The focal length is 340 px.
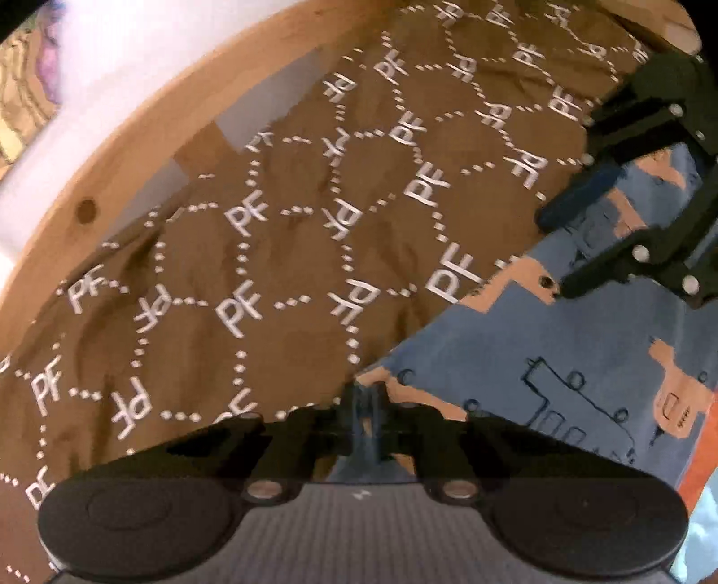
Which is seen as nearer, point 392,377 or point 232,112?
point 392,377

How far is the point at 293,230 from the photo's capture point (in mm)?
230

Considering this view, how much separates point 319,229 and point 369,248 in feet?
0.132

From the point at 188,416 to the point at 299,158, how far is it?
0.682 feet

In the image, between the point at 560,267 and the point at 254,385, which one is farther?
the point at 254,385

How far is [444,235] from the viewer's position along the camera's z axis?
195 millimetres

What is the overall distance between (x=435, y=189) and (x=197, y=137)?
203 millimetres

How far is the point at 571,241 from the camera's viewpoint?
163mm

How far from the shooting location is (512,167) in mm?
194

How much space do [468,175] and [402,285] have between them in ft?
0.290

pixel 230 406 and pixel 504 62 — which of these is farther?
pixel 504 62

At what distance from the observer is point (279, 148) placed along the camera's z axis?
247 mm

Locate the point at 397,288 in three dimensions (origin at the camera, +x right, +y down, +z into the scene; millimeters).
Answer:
(21, -14, 203)

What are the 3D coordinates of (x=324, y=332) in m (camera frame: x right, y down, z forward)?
(-0.023, 0.013, 0.195)

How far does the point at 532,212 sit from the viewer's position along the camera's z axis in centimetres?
18.4

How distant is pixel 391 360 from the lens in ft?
0.558

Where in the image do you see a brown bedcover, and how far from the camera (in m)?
(292, 224), 0.231 m

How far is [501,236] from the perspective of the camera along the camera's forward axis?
0.598ft
